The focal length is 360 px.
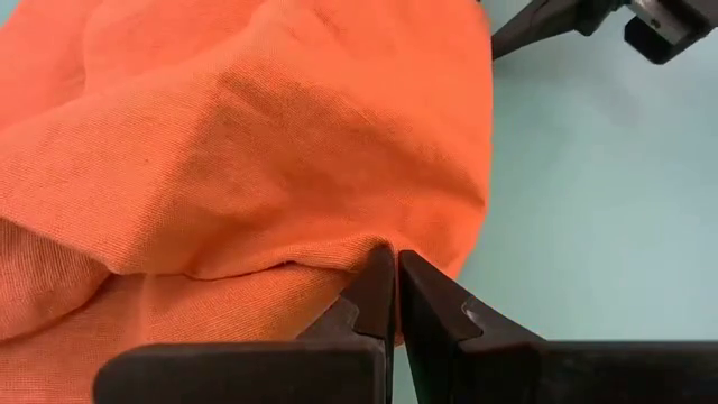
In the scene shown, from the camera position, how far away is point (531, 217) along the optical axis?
0.220 meters

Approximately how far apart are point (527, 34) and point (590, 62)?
3.85 inches

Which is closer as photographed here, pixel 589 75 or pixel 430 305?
pixel 430 305

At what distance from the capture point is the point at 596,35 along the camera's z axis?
28.8 centimetres

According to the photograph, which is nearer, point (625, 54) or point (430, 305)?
point (430, 305)

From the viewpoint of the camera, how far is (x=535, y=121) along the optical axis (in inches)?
9.82

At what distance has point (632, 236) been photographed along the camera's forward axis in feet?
0.756

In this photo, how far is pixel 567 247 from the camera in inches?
8.52

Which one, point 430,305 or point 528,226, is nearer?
point 430,305

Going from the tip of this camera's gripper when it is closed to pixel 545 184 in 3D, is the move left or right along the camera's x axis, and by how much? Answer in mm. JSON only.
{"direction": "right", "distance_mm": 107}

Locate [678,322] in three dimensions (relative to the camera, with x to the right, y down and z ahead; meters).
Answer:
(0.185, 0.069, 0.210)

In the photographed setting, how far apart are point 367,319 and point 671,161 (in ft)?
0.989

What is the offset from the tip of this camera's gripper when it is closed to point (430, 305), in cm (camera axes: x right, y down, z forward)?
(0.3, 0.1, -3.8)

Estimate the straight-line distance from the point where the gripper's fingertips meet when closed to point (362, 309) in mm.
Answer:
42

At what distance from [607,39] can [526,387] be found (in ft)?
1.118

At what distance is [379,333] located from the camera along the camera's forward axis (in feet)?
0.200

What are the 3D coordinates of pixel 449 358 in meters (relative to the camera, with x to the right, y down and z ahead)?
(0.015, 0.026, 0.061)

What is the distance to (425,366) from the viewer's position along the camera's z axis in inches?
2.98

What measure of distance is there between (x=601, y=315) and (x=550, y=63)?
0.183 m

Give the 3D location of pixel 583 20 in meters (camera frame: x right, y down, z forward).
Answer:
(0.134, -0.111, 0.217)

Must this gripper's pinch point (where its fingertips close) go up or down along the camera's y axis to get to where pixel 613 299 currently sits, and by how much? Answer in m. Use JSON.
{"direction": "down", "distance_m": 0.036}

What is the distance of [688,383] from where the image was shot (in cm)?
3.6

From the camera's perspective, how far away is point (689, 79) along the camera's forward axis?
0.960ft

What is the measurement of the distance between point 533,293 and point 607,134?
0.141 m
